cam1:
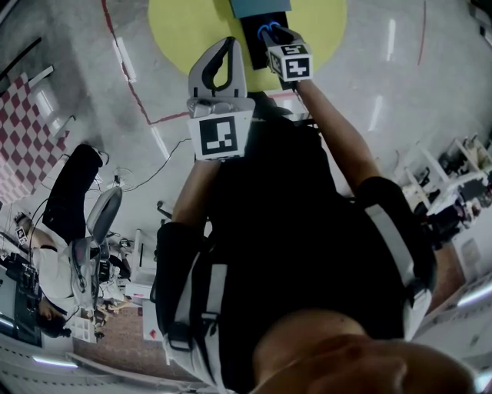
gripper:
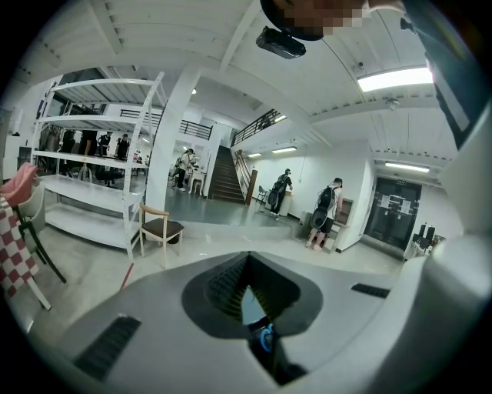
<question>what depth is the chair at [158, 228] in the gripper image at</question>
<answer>about 1.01 meters</answer>
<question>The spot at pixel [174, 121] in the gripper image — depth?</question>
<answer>about 1.22 meters</answer>
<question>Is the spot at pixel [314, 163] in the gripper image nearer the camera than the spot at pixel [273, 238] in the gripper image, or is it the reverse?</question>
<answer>the spot at pixel [273, 238] in the gripper image</answer>
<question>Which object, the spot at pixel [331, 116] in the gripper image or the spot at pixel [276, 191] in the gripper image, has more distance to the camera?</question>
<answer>the spot at pixel [276, 191] in the gripper image</answer>
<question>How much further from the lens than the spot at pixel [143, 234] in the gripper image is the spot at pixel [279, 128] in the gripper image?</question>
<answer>about 1.68 meters</answer>
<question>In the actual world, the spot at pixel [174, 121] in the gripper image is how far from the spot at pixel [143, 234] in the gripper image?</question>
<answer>about 1.61 meters</answer>
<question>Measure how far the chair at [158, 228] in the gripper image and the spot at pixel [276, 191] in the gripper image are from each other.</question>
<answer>about 2.97 meters</answer>
